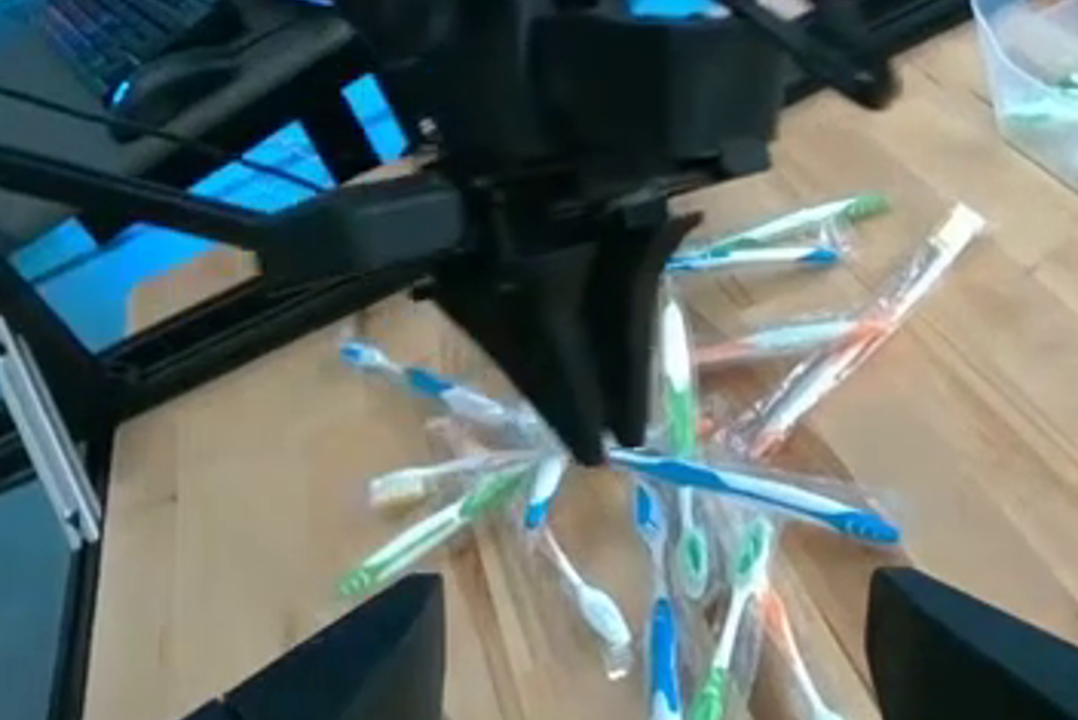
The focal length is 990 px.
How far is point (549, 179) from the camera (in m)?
0.282
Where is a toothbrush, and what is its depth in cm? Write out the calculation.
Pixel: (448, 522)
Endpoints: (341, 593), (525, 467)
Apparent size = sqrt((525 - 341)^2 + (593 - 467)^2) = 223 px
True size ≈ 11.3 cm
Depth = focal length * true size / apparent size = 990 * 11.3 / 223 = 50.2 cm
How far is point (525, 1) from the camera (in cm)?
26.6
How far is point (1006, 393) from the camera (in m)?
0.454
